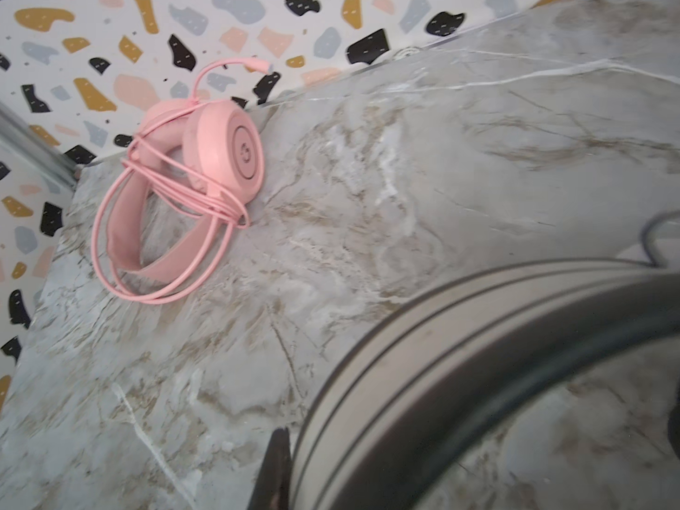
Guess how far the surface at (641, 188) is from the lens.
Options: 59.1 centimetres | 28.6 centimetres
28.6 centimetres
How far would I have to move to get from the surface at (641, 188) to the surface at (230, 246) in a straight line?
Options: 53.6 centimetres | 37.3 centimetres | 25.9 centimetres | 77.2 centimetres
37.3 centimetres
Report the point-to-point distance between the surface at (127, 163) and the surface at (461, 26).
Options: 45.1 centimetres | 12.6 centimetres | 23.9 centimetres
45.1 centimetres
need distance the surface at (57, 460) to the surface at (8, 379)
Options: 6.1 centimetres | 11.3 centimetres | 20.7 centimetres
20.7 centimetres
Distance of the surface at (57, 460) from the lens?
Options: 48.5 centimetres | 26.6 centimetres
26.6 centimetres
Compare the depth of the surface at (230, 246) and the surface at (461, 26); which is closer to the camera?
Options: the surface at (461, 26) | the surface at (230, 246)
the surface at (230, 246)
